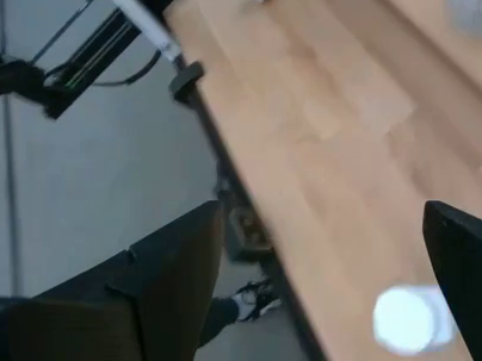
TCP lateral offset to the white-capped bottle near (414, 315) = 0.065 m to the right
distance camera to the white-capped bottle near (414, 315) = 0.240 m
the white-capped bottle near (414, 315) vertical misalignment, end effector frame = 0.124 m down
